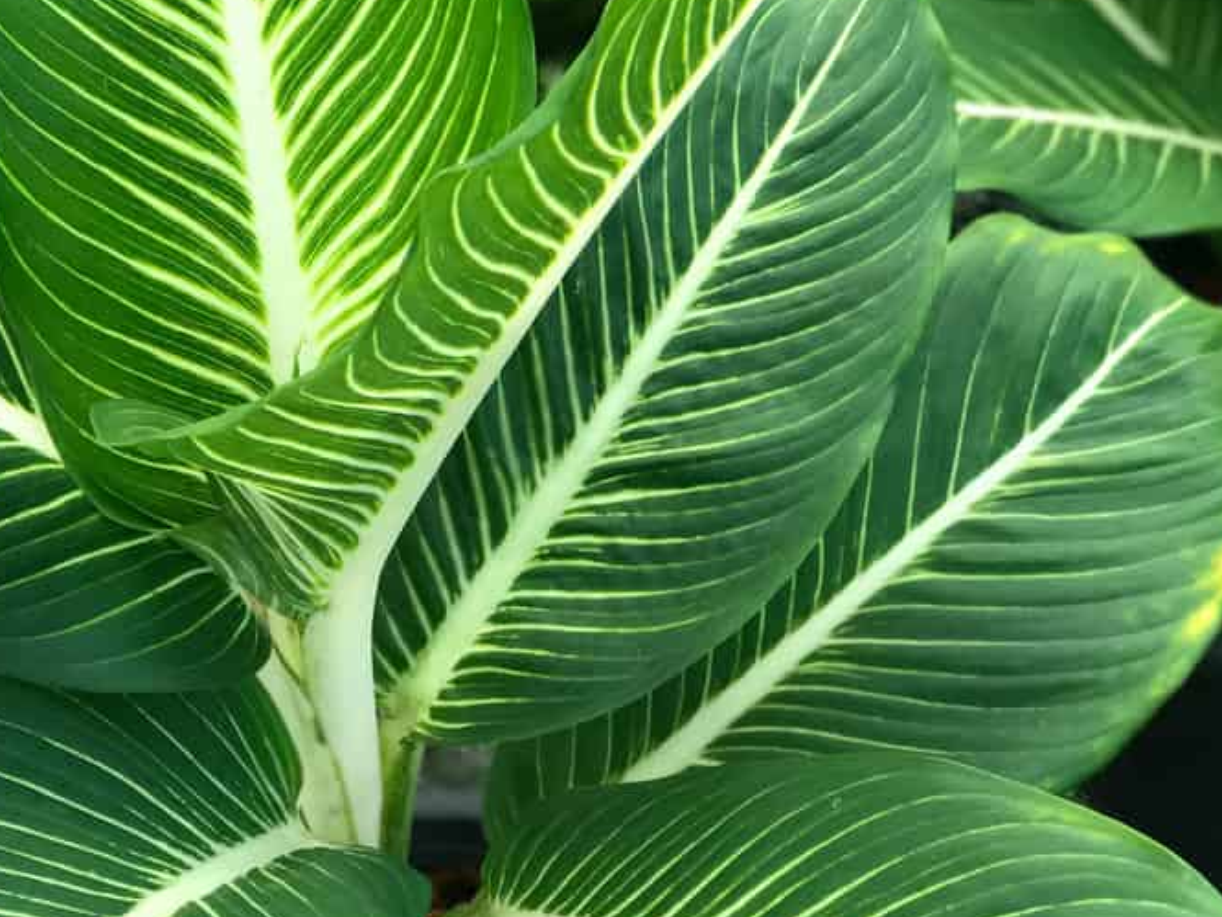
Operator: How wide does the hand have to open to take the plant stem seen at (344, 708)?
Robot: Maybe 0.016 meters.
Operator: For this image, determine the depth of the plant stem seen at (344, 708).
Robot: 0.817 meters.
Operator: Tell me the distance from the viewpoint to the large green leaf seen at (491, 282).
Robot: 0.679 meters, roughly.
